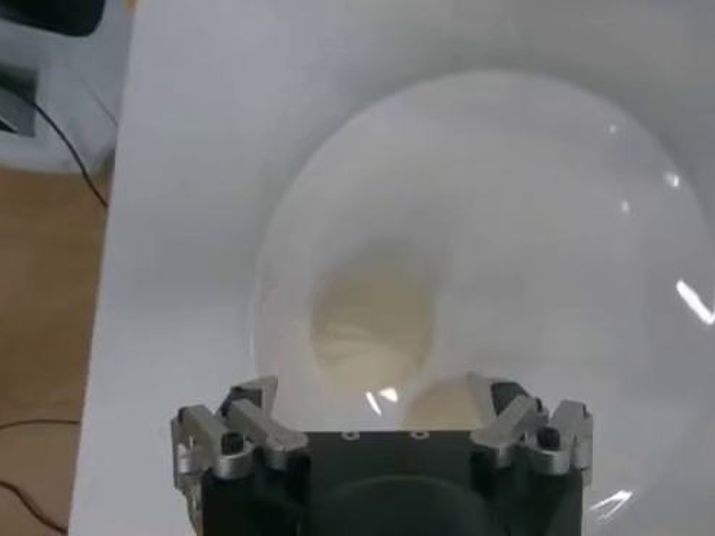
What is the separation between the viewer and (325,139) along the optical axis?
312mm

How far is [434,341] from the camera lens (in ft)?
1.070

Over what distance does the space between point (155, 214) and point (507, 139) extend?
0.772 ft

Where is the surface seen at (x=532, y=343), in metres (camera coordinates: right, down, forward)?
(0.121, 0.052, 0.334)

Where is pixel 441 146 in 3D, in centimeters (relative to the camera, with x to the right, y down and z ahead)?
(5.5, -8.0, 31.7)

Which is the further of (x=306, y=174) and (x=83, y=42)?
(x=83, y=42)

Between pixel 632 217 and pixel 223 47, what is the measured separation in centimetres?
29.6

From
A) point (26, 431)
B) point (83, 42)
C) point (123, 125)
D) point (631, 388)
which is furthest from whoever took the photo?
point (26, 431)

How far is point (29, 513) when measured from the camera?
104.1cm

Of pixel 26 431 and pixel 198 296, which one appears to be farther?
pixel 26 431

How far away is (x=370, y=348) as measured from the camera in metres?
0.322

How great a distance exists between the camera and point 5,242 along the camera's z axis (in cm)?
100.1

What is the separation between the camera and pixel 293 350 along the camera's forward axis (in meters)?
0.316

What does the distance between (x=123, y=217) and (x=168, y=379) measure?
10.8cm

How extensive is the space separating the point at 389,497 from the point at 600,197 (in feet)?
0.912

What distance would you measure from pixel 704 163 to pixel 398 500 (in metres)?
0.345

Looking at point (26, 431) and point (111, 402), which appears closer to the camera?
point (111, 402)

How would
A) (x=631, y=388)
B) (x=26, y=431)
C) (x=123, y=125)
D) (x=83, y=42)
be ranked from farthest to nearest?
1. (x=26, y=431)
2. (x=83, y=42)
3. (x=631, y=388)
4. (x=123, y=125)

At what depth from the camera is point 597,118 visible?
1.073 feet

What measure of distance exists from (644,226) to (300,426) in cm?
27.4

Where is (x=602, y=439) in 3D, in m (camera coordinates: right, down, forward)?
(0.177, 0.124, 0.344)

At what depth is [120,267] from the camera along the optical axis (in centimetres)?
30.4

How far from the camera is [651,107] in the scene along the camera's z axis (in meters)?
0.335
